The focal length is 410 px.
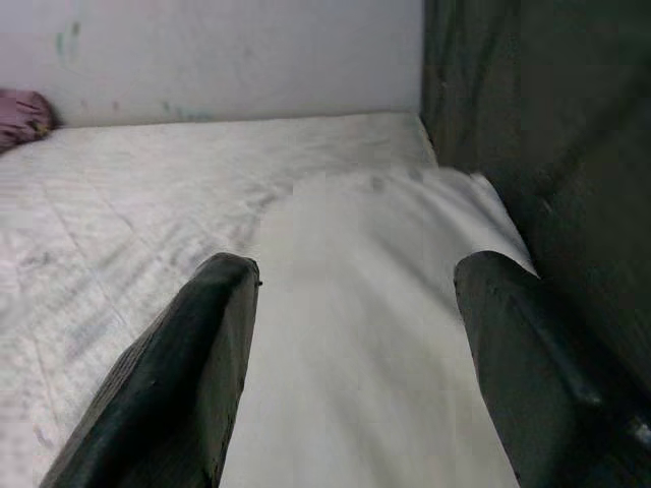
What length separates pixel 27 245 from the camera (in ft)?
2.370

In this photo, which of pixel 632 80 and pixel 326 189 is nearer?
pixel 632 80

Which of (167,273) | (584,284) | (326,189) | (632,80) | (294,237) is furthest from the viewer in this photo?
(167,273)

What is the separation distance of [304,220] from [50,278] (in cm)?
47.3

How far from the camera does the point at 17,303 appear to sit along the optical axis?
0.578m

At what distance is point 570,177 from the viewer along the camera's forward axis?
11.68 inches

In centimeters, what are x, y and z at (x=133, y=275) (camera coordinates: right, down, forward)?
(-28.5, 5.2, 61.7)

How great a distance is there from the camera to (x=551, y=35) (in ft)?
1.071

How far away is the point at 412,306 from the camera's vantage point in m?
0.260

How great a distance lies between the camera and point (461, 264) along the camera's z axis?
107 millimetres

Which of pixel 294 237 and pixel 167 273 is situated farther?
pixel 167 273

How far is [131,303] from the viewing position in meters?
0.559

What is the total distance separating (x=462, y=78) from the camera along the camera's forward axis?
2.096ft

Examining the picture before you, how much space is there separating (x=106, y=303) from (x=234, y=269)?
21.90 inches

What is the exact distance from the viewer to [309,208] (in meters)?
0.397

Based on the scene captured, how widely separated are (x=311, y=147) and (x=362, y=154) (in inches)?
5.58

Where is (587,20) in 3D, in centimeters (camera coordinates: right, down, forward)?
(17.3, -14.5, 27.6)

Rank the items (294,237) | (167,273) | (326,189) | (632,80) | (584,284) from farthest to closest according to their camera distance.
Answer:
(167,273) → (326,189) → (294,237) → (584,284) → (632,80)

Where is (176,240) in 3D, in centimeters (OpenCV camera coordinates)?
(-25.0, 0.1, 69.6)

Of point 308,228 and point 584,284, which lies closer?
point 584,284

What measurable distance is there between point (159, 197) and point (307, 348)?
69.6 centimetres

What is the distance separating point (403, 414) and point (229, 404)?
0.146 metres

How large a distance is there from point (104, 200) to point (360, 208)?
0.679 m
